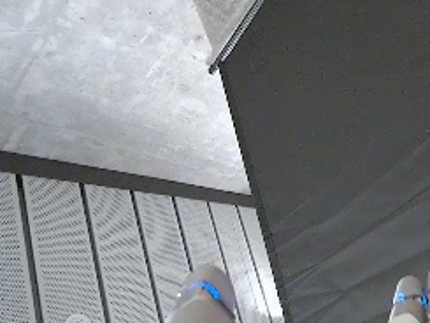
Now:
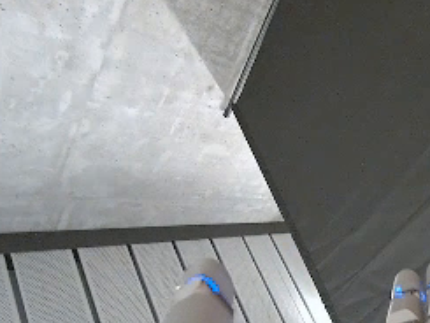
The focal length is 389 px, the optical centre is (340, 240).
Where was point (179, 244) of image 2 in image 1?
[138, 195]
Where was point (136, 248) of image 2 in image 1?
[88, 189]
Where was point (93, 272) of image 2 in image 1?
[36, 205]
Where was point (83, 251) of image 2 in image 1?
[28, 180]
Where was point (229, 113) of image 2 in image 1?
[214, 69]
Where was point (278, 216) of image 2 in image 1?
[246, 189]
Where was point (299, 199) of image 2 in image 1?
[271, 176]
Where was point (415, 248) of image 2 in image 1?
[381, 251]
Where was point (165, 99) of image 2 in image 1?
[147, 37]
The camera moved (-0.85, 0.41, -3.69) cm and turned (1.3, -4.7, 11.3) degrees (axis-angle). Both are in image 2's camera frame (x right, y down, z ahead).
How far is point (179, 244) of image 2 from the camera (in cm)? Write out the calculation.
Match in image 1: (138, 195)
Lens distortion: small
Without the rotation = (138, 195) rotated by (-1.3, 4.7, -11.3) degrees = (173, 241)
Disparity in x = 173 - 179 = -6 px, too small to triangulate
Depth by eye ≈ 177.8 cm
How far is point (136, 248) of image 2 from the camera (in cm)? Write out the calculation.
Match in image 1: (88, 189)
Lens distortion: small
Without the rotation = (88, 189) rotated by (-1.3, 4.7, -11.3) degrees = (127, 245)
Disparity in x = 127 - 136 = -9 px, too small to triangulate
Depth by eye ≈ 163.3 cm
